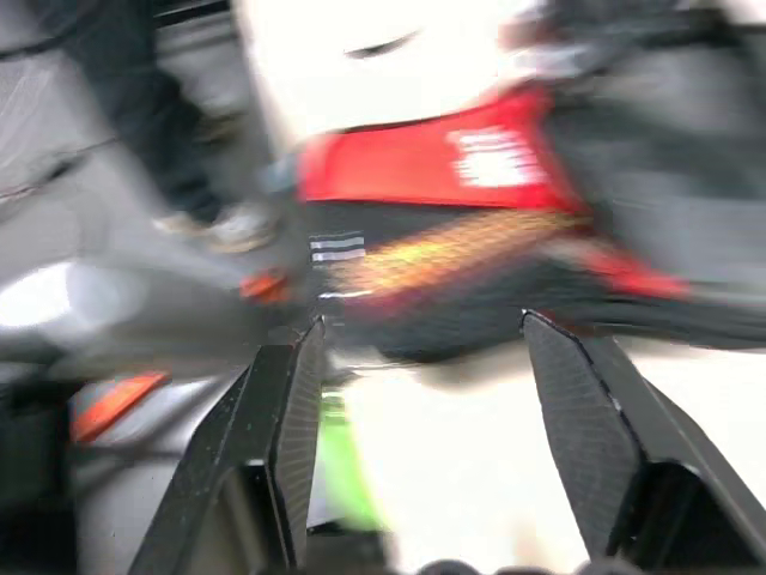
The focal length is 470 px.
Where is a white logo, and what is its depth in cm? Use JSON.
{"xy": [496, 161], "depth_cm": 20.9}
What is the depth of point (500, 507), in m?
0.159
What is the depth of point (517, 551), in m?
0.153
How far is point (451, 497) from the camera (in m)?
0.161
